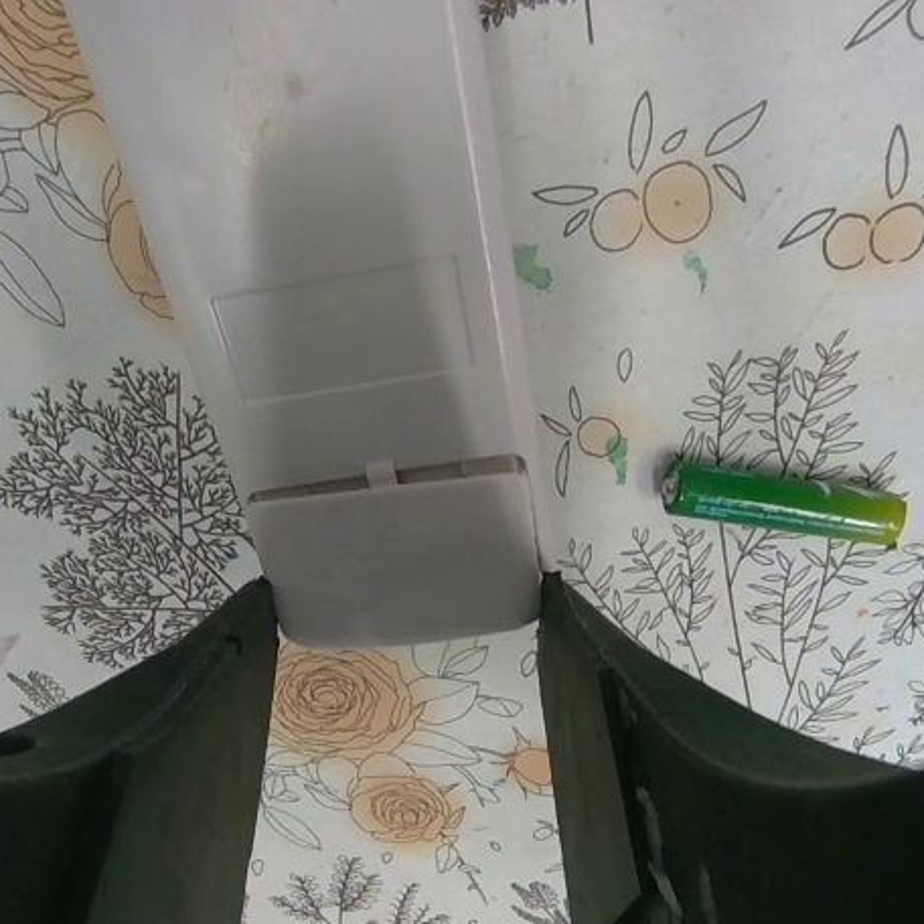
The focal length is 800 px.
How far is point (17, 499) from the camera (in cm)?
16.2
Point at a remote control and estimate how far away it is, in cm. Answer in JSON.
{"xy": [347, 304], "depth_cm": 12.2}
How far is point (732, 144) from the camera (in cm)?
12.3
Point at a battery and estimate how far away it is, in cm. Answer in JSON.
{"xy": [783, 505], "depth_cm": 14.4}
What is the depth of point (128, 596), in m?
0.17
